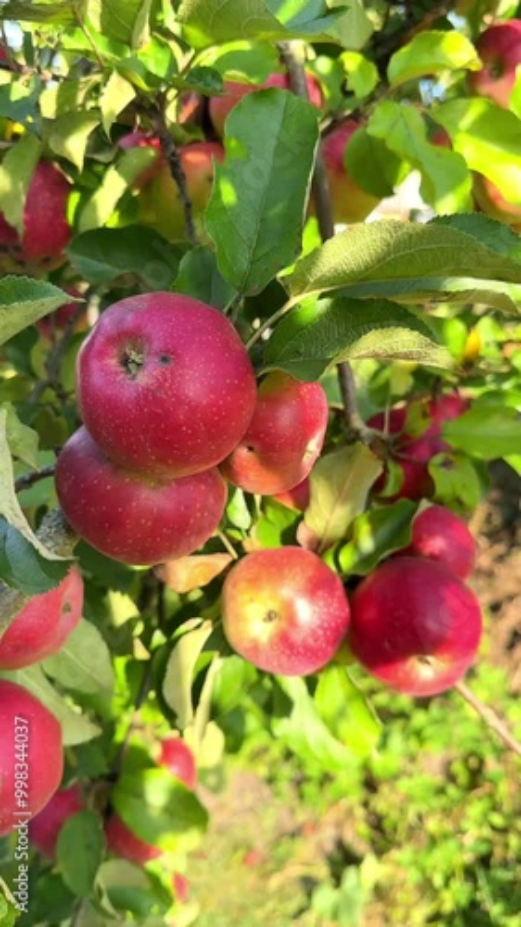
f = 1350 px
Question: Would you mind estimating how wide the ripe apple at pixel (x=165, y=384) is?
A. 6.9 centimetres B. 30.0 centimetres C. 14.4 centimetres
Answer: A

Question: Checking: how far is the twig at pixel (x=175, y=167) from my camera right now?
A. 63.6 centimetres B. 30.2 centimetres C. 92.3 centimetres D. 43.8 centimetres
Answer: A

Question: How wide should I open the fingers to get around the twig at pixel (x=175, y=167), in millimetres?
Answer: 5 millimetres.

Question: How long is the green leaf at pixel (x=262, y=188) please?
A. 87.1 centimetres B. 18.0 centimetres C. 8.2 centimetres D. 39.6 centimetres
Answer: C

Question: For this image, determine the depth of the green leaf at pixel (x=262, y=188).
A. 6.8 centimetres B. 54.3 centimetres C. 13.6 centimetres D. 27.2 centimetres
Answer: B

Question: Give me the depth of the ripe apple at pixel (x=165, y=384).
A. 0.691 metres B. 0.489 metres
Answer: B

